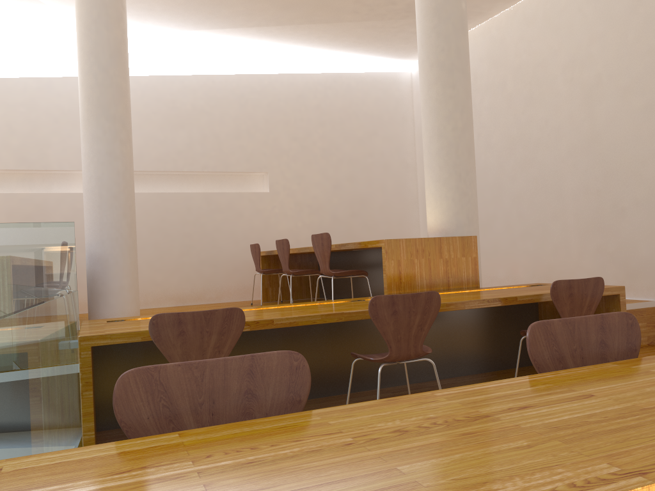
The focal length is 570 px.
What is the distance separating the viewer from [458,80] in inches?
182

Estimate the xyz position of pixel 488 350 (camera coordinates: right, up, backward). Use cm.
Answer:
(115, -75, -407)

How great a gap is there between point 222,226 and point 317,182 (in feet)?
4.64

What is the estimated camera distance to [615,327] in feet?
5.06

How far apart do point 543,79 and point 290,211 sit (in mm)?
3397

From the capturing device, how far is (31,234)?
9.87ft

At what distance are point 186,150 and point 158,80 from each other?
2.92 feet

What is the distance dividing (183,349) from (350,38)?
5694 mm

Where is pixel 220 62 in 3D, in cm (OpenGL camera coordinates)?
(-138, 236, -729)

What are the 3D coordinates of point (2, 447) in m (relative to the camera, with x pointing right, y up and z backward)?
(-0.81, -0.50, -1.41)

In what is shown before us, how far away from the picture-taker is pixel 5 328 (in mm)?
1490

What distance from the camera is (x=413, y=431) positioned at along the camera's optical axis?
0.90 meters

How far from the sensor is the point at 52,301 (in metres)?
2.25

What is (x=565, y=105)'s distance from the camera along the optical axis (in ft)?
18.4

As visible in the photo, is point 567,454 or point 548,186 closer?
point 567,454

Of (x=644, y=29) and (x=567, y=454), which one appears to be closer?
(x=567, y=454)

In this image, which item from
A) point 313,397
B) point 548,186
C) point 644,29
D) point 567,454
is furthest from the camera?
point 548,186

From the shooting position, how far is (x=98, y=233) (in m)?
4.81

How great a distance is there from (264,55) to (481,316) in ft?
16.4

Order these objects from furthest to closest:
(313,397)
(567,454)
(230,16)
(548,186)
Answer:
(230,16) → (548,186) → (313,397) → (567,454)

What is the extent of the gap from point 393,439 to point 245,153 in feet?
21.8

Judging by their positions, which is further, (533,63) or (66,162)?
(66,162)

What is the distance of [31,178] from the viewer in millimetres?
6511
